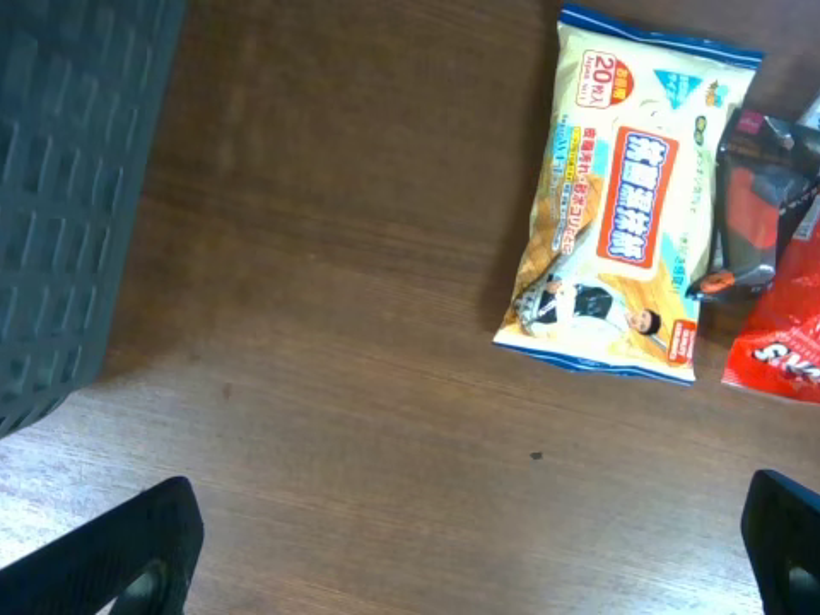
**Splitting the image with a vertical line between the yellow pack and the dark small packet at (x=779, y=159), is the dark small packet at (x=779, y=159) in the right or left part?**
Right

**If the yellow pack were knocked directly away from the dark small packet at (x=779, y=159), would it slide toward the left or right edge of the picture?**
Left

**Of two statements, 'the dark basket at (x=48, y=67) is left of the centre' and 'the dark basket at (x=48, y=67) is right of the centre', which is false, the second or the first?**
The second

